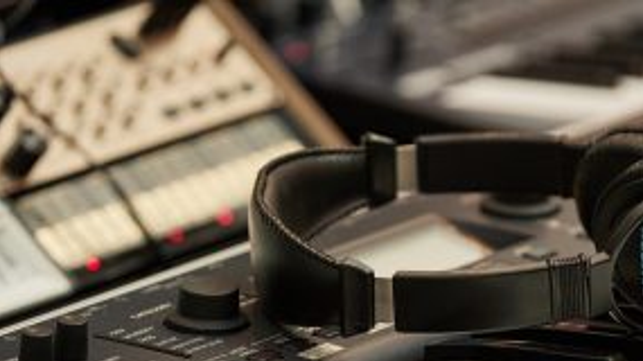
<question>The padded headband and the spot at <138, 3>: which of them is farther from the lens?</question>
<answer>The spot at <138, 3>.</answer>
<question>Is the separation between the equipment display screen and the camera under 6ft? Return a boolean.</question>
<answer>True</answer>
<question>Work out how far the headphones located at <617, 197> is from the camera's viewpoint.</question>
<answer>Approx. 4.2ft.</answer>
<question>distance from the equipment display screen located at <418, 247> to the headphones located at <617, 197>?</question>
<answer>Approx. 0.4ft.</answer>
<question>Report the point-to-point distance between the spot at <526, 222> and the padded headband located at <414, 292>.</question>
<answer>Approx. 0.6ft.</answer>
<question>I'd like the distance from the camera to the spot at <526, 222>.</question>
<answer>Approx. 4.6ft.</answer>
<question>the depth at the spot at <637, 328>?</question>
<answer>Approx. 4.2ft.</answer>
